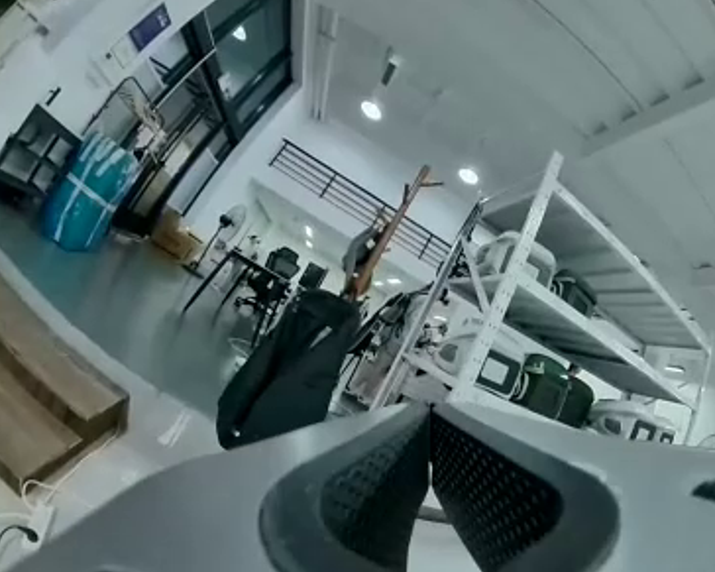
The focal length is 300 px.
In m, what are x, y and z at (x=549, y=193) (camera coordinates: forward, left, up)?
(0.925, -0.712, 0.346)

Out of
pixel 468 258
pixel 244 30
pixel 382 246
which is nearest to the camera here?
pixel 382 246

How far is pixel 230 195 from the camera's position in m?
5.697

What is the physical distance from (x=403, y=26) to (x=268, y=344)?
1951mm

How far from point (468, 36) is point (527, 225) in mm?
1432

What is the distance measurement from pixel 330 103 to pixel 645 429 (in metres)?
7.612

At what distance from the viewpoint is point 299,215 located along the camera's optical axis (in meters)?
6.565

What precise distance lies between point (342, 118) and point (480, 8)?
5.984m

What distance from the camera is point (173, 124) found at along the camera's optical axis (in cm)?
374.1

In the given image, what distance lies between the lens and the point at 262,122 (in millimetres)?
5533

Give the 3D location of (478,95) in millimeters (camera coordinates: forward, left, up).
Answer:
(1680, -791, 1327)

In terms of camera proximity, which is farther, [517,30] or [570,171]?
[570,171]

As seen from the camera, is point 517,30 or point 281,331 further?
point 517,30

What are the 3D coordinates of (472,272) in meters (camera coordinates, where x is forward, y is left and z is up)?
(1.163, -0.474, 0.054)

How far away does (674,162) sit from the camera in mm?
1150

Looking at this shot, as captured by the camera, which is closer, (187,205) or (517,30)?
(517,30)

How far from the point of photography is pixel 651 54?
2.534 feet

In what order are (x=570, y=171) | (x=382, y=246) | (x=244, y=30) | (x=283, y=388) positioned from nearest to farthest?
(x=283, y=388), (x=382, y=246), (x=570, y=171), (x=244, y=30)

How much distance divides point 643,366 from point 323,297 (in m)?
1.493

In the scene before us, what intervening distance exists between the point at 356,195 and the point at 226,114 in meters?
3.258

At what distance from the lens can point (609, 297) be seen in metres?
1.421

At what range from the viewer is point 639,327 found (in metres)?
1.519

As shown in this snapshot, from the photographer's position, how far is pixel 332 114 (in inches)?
259.28
